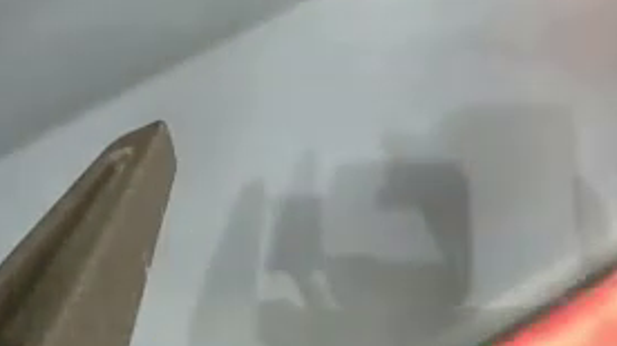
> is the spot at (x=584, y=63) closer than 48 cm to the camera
yes
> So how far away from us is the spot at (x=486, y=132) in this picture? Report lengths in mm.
Approximately 245 mm.
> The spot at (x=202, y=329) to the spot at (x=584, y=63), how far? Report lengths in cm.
It's about 15.7 cm.
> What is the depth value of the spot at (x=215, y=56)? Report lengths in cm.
Depth: 28.0 cm.
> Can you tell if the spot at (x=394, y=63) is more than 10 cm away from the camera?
yes
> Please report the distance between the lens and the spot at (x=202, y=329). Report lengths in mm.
Depth: 235 mm.
